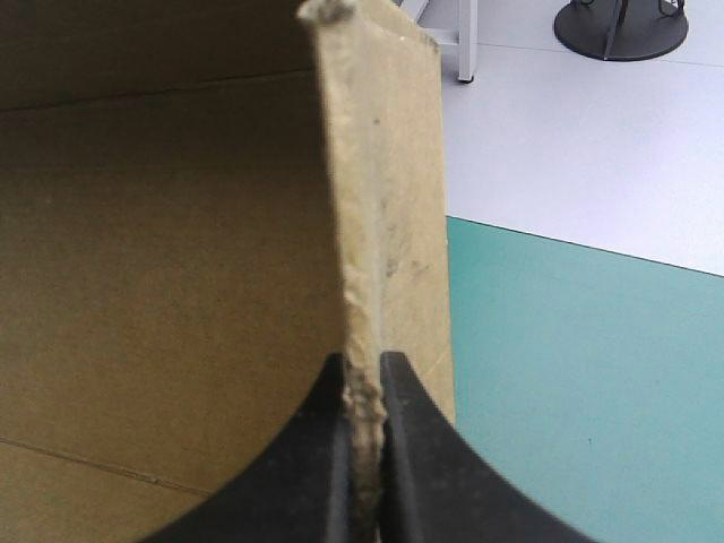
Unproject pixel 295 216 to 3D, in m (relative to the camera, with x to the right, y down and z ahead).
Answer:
(-0.026, -0.011, 0.224)

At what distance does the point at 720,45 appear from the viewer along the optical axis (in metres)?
2.291

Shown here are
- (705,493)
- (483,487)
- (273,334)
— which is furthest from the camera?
(705,493)

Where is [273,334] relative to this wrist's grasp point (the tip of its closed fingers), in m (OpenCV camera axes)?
(-0.038, 0.006, 0.115)

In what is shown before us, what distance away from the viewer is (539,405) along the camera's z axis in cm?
51.1

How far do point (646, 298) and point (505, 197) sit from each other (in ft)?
4.505

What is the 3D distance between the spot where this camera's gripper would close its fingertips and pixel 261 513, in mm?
60

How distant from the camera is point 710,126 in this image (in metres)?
1.991

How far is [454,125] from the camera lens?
2.193 metres

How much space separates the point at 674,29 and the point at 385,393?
284.6cm

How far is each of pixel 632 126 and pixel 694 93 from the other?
306 millimetres

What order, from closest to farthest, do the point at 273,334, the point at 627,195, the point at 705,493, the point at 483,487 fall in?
the point at 483,487
the point at 273,334
the point at 705,493
the point at 627,195

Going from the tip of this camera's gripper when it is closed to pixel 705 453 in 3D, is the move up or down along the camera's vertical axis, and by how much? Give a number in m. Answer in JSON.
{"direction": "down", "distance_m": 0.139}

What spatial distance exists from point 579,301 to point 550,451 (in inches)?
6.35

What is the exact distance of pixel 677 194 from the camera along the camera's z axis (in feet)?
5.932

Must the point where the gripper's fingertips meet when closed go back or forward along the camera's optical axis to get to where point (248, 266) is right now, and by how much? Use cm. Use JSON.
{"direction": "forward", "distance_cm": 11.3}

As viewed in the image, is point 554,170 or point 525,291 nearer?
point 525,291

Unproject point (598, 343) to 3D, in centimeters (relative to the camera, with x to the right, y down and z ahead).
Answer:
(22.8, 9.4, 54.0)

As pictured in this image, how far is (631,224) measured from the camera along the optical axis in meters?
1.754

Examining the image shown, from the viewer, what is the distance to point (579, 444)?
1.590 ft

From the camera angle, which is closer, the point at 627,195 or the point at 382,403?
the point at 382,403

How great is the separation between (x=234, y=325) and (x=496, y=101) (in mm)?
2185

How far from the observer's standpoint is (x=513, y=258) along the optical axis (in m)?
0.619

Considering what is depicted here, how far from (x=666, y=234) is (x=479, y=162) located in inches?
25.68

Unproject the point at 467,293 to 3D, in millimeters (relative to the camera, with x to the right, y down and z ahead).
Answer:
(115, 52, 599)

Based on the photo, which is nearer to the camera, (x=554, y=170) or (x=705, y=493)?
(x=705, y=493)

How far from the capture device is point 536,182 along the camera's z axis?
192.8 cm
